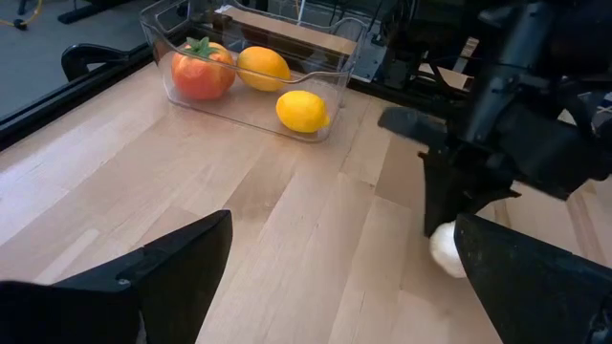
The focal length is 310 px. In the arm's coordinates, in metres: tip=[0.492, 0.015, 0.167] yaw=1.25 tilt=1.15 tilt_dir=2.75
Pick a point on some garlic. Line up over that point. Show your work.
Garlic: pixel (445, 250)
Where the gripper would land: below the picture
Error right in the picture ~ 0.128 m
Error up in the picture ~ 0.081 m
Picture right, in the arm's axes = (cos(yaw), sin(yaw)) = (cos(1.25), sin(1.25)) = (0.315, 0.949)
Picture up, in the arm's axes = (-sin(yaw), cos(yaw)) = (-0.949, 0.315)
Move = error right * picture right + error up * picture up = 0.128 * (0.315, 0.949) + 0.081 * (-0.949, 0.315) = (-0.037, 0.147) m
New position = tip + move = (0.492, 0.015) + (-0.037, 0.147) = (0.455, 0.162) m
Length of the move = sqrt((-0.037)**2 + 0.147**2) = 0.152 m
Already lined up (within 0.02 m)? 0.152 >= 0.02, so no
